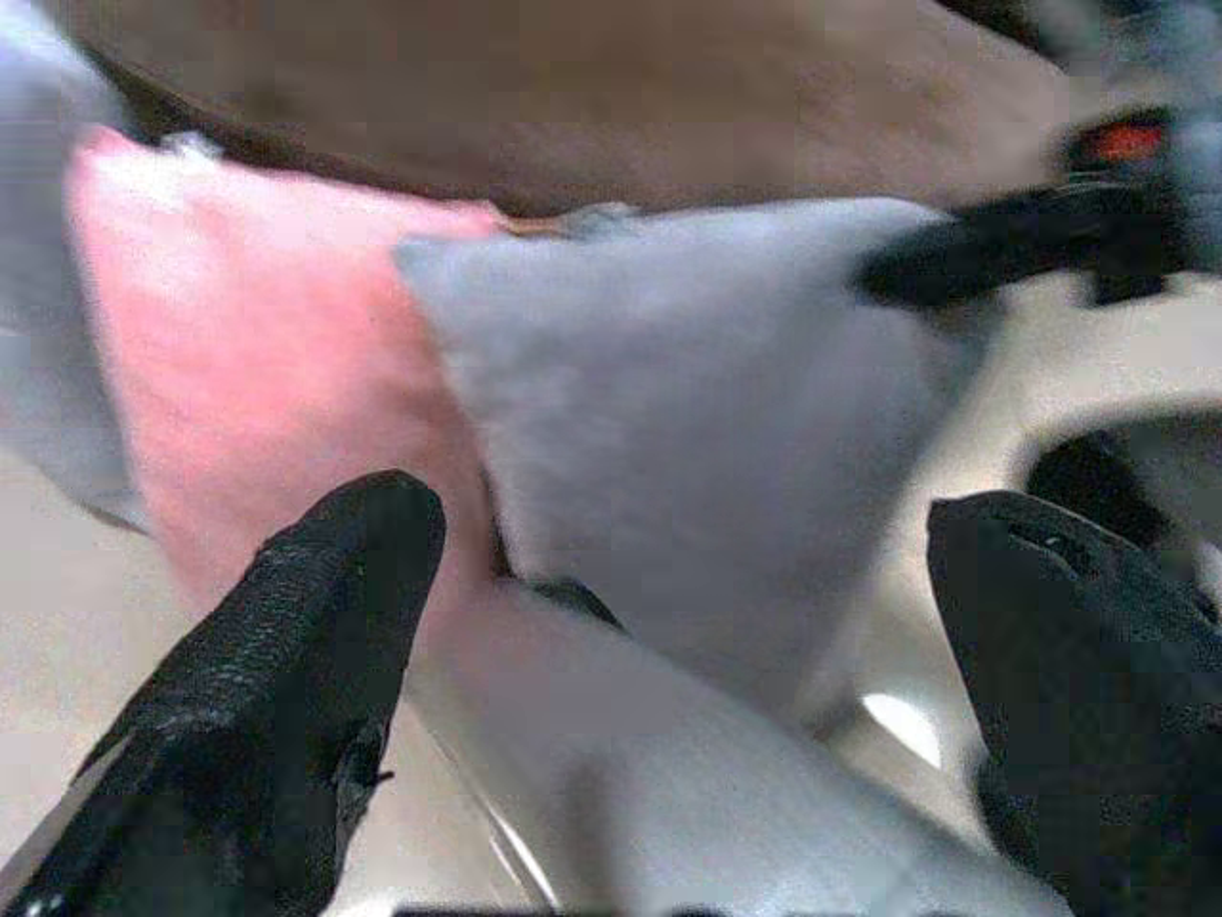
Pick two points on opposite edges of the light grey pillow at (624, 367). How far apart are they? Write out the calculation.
Physical size ~ 26.9 cm
Edges: (404, 276), (903, 483)
Size in pixels = sqrt((903 - 404)**2 + (483 - 276)**2) = 540 px
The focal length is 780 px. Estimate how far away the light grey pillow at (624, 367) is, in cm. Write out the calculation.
Distance = focal length * physical size / size in pixels = 780 * 26.9 / 540 = 38.9 cm
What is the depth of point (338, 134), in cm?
43.4
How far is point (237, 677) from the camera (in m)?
0.060
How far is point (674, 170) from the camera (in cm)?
40.6
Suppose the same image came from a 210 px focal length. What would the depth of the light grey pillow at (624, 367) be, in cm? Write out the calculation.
Distance = focal length * physical size / size in pixels = 210 * 26.9 / 540 = 10.5 cm
